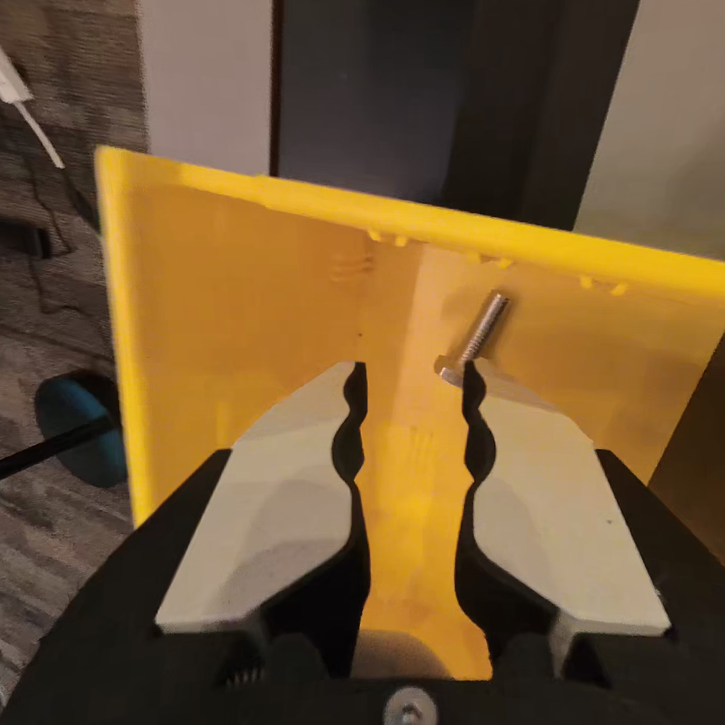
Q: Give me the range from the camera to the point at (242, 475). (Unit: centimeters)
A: Roughly 8.7 centimeters.
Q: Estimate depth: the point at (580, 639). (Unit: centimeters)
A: Roughly 5.4 centimeters.
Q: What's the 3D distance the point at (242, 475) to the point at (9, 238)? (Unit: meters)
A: Roughly 1.635 meters.
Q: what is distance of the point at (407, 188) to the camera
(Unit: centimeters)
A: Roughly 17.5 centimeters.
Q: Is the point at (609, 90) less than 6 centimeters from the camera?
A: No.
